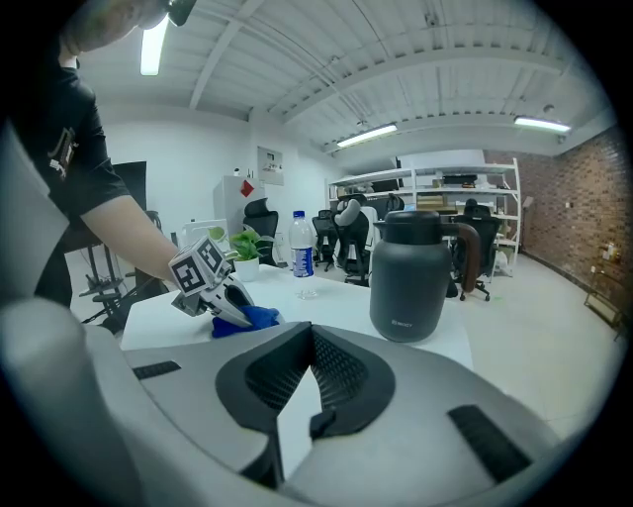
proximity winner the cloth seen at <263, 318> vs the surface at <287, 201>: the cloth seen at <263, 318>
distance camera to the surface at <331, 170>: 372 centimeters
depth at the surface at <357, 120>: 235 centimeters
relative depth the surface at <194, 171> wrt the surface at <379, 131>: -58 centimeters
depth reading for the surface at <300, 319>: 31 centimeters
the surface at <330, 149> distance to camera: 332 centimeters
